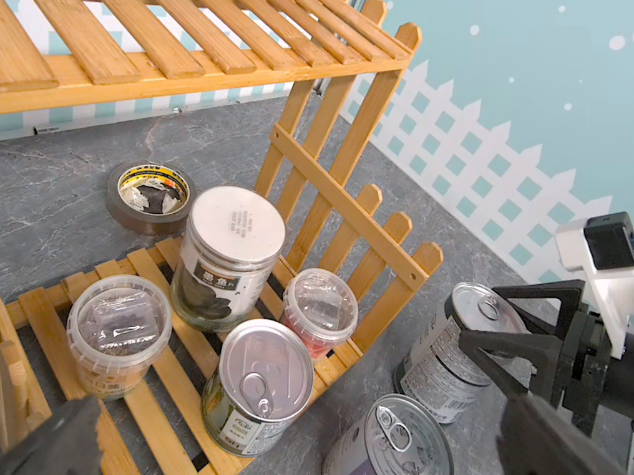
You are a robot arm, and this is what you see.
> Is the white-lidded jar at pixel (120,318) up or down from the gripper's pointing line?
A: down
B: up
A
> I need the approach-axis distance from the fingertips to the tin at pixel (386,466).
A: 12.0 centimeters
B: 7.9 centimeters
A
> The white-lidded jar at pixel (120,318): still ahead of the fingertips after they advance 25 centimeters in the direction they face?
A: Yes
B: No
B
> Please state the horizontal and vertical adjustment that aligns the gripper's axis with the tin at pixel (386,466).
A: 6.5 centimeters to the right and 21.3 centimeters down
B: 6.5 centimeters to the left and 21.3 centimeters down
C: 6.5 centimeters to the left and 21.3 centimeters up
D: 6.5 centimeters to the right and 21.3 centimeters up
A
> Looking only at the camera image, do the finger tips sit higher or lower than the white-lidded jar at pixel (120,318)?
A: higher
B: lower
B
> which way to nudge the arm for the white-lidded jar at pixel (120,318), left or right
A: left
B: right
A
